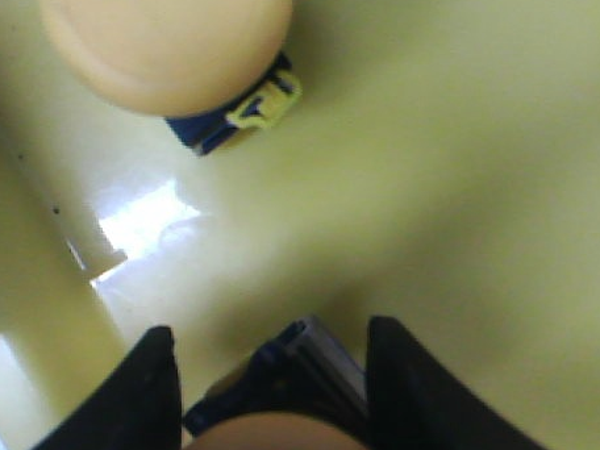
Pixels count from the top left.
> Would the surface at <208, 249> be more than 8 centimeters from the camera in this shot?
Yes
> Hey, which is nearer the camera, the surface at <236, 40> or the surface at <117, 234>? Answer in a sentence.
That would be the surface at <236, 40>.
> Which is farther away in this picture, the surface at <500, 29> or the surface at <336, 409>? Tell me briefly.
The surface at <500, 29>, by depth.
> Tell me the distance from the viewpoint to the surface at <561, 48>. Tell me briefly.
Looks like 18 centimeters.
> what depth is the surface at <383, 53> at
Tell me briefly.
Depth: 17 centimeters.
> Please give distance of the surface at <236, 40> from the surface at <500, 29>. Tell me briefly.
Around 10 centimeters.
